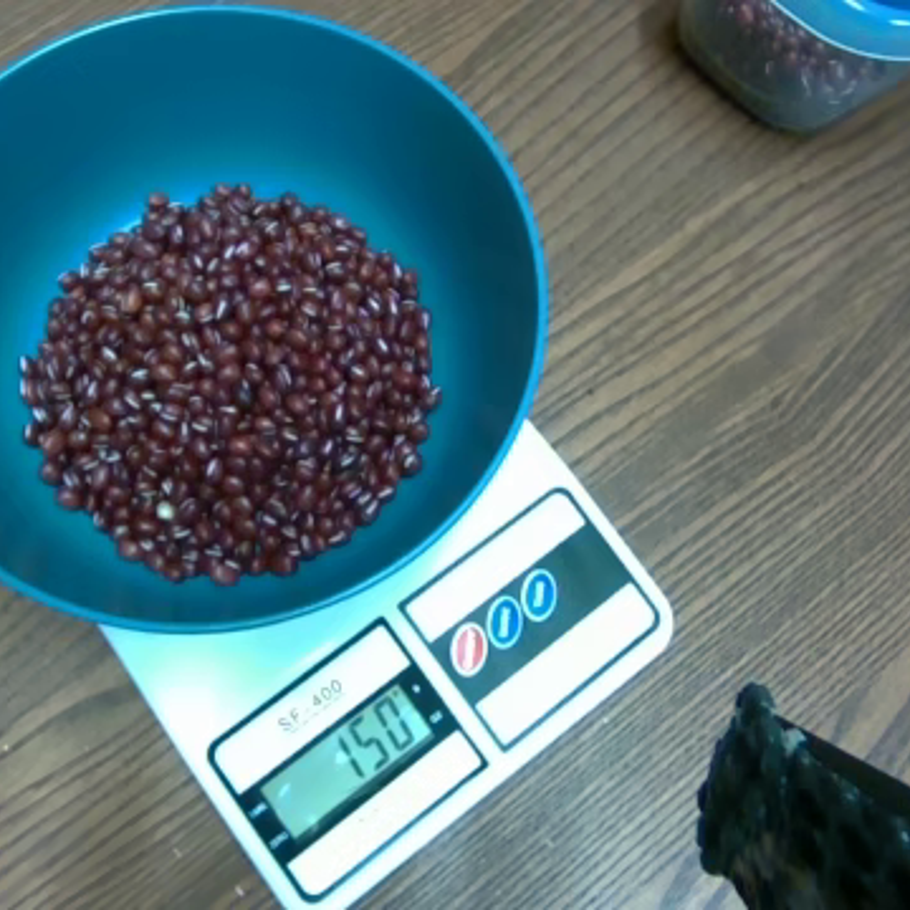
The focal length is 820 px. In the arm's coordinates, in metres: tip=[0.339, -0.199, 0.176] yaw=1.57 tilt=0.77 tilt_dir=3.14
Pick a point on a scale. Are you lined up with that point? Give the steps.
Scale: at (350, 716)
Going straight down, the gripper lands at: (326, 733)
Error right in the image ≈ 0.007 m
Error up in the image ≈ 0.005 m
Image right, in the arm's axes = (cos(yaw), sin(yaw)) = (cos(1.57), sin(1.57)) = (0.001, 1.000)
Image up, in the arm's axes = (-sin(yaw), cos(yaw)) = (-1.000, 0.001)
Move = error right × image right + error up × image up = 0.007 × (0.001, 1.000) + 0.005 × (-1.000, 0.001) = (-0.005, 0.007) m
Target = tip + move = (0.339, -0.199) + (-0.005, 0.007) = (0.334, -0.192) m
Distance to move = √((-0.005)² + 0.007²) = 0.009 m
Lined up (within 0.02 m)? 0.009 < 0.02, so yes
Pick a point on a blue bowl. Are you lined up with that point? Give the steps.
Blue bowl: at (175, 102)
Going straight down, the gripper lands at: (326, 733)
Error right in the image ≈ -0.048 m
Error up in the image ≈ 0.179 m
Image right, in the arm's axes = (cos(yaw), sin(yaw)) = (cos(1.57), sin(1.57)) = (0.001, 1.000)
Image up, in the arm's axes = (-sin(yaw), cos(yaw)) = (-1.000, 0.001)
Move = error right × image right + error up × image up = -0.048 × (0.001, 1.000) + 0.179 × (-1.000, 0.001) = (-0.179, -0.048) m
Target = tip + move = (0.339, -0.199) + (-0.179, -0.048) = (0.160, -0.247) m
Distance to move = √((-0.179)² + (-0.048)²) = 0.185 m
Lined up (within 0.02 m)? 0.185 ≥ 0.02, so no
